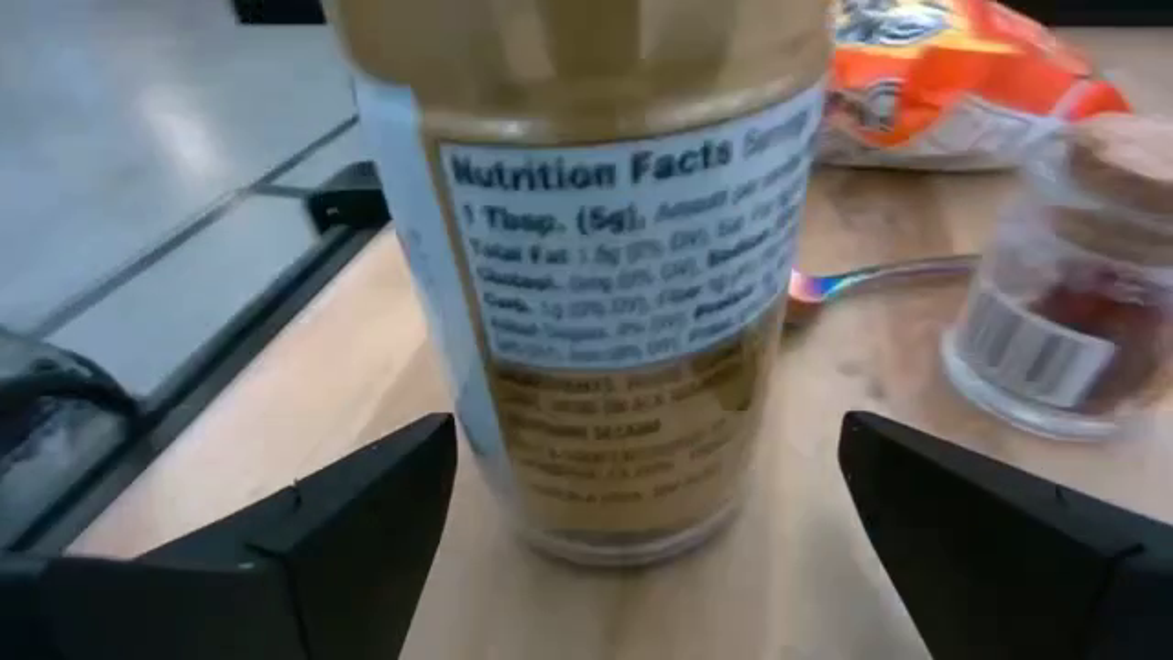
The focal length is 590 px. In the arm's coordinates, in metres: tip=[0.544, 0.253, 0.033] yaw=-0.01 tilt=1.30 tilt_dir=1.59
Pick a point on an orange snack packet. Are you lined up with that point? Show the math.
Orange snack packet: at (959, 83)
Spot straight below the gripper: (649, 487)
Offset right in the picture ≈ 0.091 m
Offset up in the picture ≈ 0.086 m
Picture right, in the arm's axes = (cos(yaw), sin(yaw)) = (cos(-0.01), sin(-0.01)) = (1.000, -0.010)
Picture up, in the arm's axes = (-sin(yaw), cos(yaw)) = (0.010, 1.000)
Move = offset right · picture right + offset up · picture up = 0.091 · (1.000, -0.010) + 0.086 · (0.010, 1.000) = (0.092, 0.085) m
Target = tip + move = (0.544, 0.253) + (0.092, 0.085) = (0.636, 0.338) m
Length of the move = √(0.092² + 0.085²) = 0.125 m
Lined up (within 0.02 m)? 0.125 ≥ 0.02, so no
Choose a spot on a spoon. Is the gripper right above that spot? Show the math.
Spoon: at (816, 290)
Spot straight below the gripper: (649, 487)
Offset right in the picture ≈ 0.048 m
Offset up in the picture ≈ 0.052 m
Picture right, in the arm's axes = (cos(yaw), sin(yaw)) = (cos(-0.01), sin(-0.01)) = (1.000, -0.010)
Picture up, in the arm's axes = (-sin(yaw), cos(yaw)) = (0.010, 1.000)
Move = offset right · picture right + offset up · picture up = 0.048 · (1.000, -0.010) + 0.052 · (0.010, 1.000) = (0.049, 0.052) m
Target = tip + move = (0.544, 0.253) + (0.049, 0.052) = (0.593, 0.305) m
Length of the move = √(0.049² + 0.052²) = 0.071 m
Lined up (within 0.02 m)? 0.071 ≥ 0.02, so no
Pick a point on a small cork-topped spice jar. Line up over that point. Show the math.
Small cork-topped spice jar: at (1056, 340)
Spot straight below the gripper: (649, 487)
Offset right in the picture ≈ 0.080 m
Offset up in the picture ≈ 0.012 m
Picture right, in the arm's axes = (cos(yaw), sin(yaw)) = (cos(-0.01), sin(-0.01)) = (1.000, -0.010)
Picture up, in the arm's axes = (-sin(yaw), cos(yaw)) = (0.010, 1.000)
Move = offset right · picture right + offset up · picture up = 0.080 · (1.000, -0.010) + 0.012 · (0.010, 1.000) = (0.080, 0.011) m
Target = tip + move = (0.544, 0.253) + (0.080, 0.011) = (0.624, 0.264) m
Length of the move = √(0.080² + 0.011²) = 0.081 m
Lined up already (within 0.02 m)? 0.081 ≥ 0.02, so no
